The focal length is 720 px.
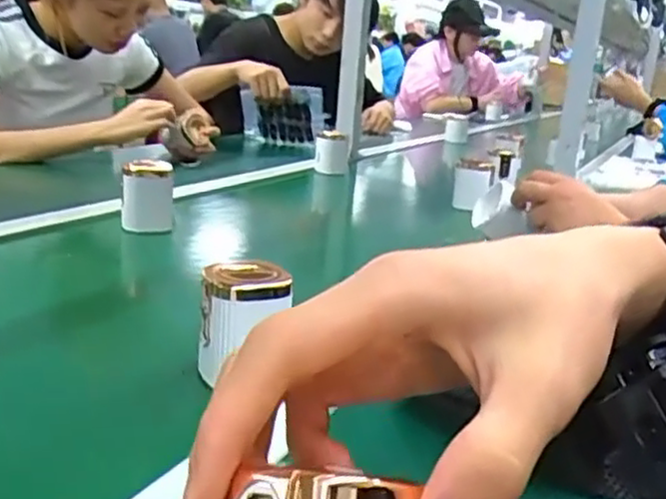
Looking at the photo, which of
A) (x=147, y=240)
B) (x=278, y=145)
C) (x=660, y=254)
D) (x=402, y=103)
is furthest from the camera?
(x=402, y=103)

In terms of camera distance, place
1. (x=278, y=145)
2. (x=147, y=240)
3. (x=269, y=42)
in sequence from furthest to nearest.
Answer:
(x=269, y=42), (x=278, y=145), (x=147, y=240)

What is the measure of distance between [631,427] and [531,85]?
265.9 cm

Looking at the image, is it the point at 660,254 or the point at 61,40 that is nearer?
the point at 660,254

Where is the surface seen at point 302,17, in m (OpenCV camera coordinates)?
(-0.074, -0.561, 1.750)

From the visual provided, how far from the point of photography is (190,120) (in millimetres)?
1202

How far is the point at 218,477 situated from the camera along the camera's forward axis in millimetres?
183

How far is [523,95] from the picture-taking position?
109.70 inches

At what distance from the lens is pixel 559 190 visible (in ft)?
2.280

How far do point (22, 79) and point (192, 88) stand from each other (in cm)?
37.5

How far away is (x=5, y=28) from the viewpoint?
1.188m

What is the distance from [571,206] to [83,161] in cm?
79.6

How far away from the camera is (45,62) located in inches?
47.51

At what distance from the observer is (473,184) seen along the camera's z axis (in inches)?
40.63

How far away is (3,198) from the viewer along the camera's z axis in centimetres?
104.3

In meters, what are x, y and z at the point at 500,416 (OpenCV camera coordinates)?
(0.046, 0.045, 0.194)

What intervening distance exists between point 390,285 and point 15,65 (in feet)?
3.775

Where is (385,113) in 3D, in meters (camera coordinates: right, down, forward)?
(0.141, -0.362, 1.911)

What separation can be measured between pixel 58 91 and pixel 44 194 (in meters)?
0.234

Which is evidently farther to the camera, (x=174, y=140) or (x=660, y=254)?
(x=174, y=140)

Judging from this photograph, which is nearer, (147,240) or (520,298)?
(520,298)

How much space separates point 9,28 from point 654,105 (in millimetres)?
1579

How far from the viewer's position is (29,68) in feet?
3.928
